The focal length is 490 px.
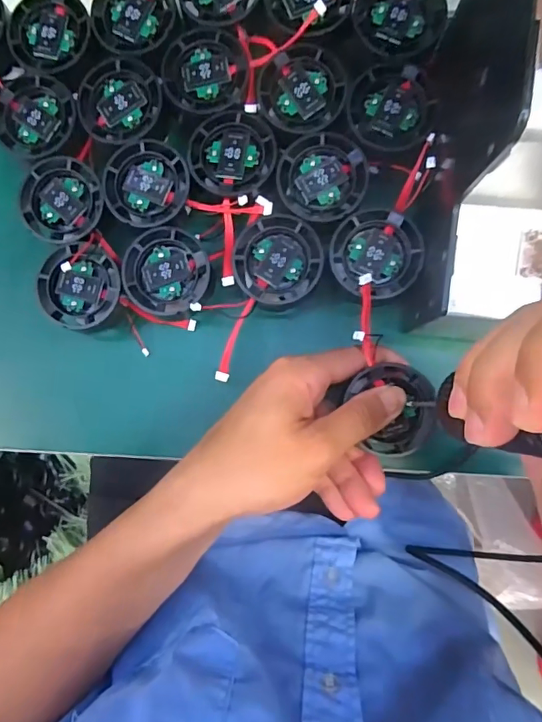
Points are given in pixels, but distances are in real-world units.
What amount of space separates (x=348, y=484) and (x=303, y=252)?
0.140 metres

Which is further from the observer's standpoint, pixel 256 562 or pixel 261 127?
pixel 256 562

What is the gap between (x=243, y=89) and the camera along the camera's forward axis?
30.5 cm

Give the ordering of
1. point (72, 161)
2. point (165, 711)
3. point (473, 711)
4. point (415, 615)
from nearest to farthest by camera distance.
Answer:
point (165, 711) → point (473, 711) → point (72, 161) → point (415, 615)

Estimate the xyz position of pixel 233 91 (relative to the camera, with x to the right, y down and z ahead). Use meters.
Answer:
(-0.024, -0.164, 0.304)

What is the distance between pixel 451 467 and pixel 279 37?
28.5 centimetres

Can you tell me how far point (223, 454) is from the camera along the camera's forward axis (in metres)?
0.239

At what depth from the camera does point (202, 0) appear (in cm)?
30.7

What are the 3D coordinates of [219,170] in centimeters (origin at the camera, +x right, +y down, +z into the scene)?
(-3.2, -11.5, 29.9)

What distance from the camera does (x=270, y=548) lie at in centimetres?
37.0

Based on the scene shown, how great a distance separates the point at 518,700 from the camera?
0.902 ft

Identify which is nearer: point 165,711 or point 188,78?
point 165,711

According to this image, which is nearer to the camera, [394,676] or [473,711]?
[473,711]

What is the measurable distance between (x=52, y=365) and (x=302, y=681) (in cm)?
27.1

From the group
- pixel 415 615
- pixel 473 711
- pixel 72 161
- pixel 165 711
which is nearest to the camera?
pixel 165 711

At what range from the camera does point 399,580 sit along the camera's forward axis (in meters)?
0.372

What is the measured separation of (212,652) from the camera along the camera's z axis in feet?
0.860

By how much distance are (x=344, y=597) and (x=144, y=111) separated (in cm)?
35.0

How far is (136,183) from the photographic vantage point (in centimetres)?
29.6

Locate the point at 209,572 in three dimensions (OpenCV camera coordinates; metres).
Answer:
(-0.046, 0.154, 0.344)

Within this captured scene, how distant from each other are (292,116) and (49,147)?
0.152 meters

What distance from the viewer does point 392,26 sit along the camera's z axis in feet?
0.994

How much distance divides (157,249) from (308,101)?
126 mm
